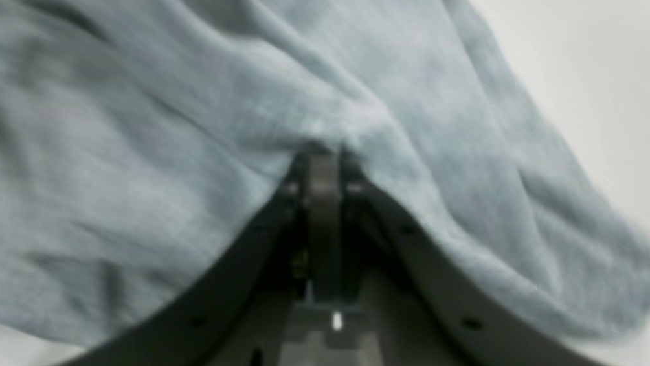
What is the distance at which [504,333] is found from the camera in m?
0.054

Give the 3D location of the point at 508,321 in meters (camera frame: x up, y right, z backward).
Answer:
(-0.023, 0.030, -0.058)

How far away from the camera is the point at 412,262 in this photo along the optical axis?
72mm

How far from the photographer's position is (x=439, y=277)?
68mm

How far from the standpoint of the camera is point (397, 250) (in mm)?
76

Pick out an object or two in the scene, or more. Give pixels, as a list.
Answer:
- grey shirt cloth [173, 120]

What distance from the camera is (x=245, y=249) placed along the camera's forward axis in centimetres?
7.8

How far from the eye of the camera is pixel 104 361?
0.048m

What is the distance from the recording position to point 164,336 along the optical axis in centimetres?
5.4

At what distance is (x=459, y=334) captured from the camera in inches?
2.11

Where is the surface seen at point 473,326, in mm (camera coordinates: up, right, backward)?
(-23, 24, -57)
